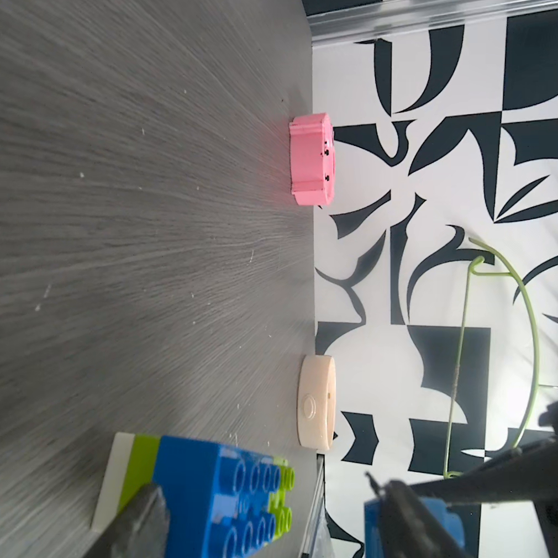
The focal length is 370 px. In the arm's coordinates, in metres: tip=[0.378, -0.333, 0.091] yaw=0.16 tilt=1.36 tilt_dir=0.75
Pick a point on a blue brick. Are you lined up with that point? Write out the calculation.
Blue brick: pixel (217, 480)
Going straight down, the gripper lands at: (200, 496)
Offset right in the image ≈ 0.005 m
Offset up in the image ≈ 0.002 m
Image right, in the arm's axes = (cos(yaw), sin(yaw)) = (cos(0.16), sin(0.16)) = (0.987, 0.159)
Image up, in the arm's axes = (-sin(yaw), cos(yaw)) = (-0.159, 0.987)
Move = offset right * image right + offset up * image up = 0.005 * (0.987, 0.159) + 0.002 * (-0.159, 0.987) = (0.005, 0.003) m
New position = tip + move = (0.378, -0.333) + (0.005, 0.003) = (0.383, -0.330) m
Distance to move = sqrt(0.005^2 + 0.003^2) = 0.006 m
Lined up (within 0.02 m)? 0.006 < 0.02, so yes
